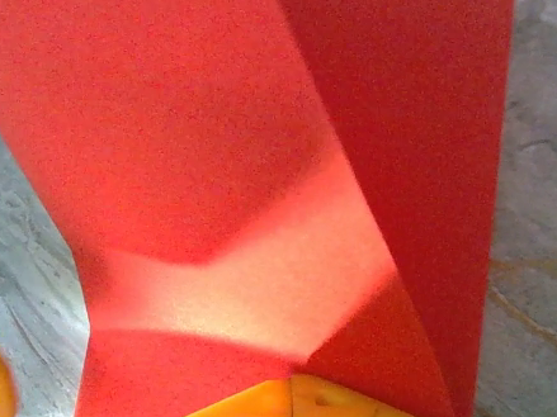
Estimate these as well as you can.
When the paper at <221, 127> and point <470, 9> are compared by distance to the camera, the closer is point <470, 9>.
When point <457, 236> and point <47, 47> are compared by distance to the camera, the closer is point <457, 236>.
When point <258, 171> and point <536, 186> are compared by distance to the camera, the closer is point <536, 186>.
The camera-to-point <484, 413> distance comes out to 7 cm.
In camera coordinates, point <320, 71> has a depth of 7 cm.
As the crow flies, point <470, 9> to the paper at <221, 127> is 4 cm.
